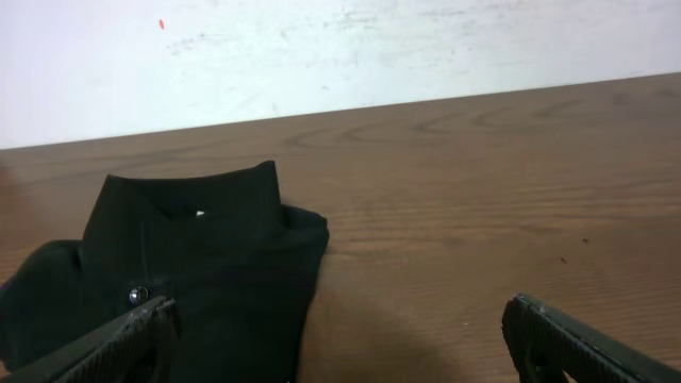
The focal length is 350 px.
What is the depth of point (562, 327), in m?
0.073
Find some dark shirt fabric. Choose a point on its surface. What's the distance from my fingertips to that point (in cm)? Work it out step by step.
Where the fingertips would meet: at (339, 314), depth ≈ 9.5 cm
Dark shirt fabric: at (197, 238), depth ≈ 26.9 cm
Forward = object depth − fingertip depth = 26.9 − 9.5 = 17.4 cm
Right of the fingertips ≈ -11.3 cm
Down from the fingertips ≈ 0.3 cm
Total distance = √(forward² + right² + down²) = √(17.4² + (-11.3)² + 0.3²) = 20.7 cm
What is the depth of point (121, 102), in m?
0.570
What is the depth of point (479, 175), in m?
0.419
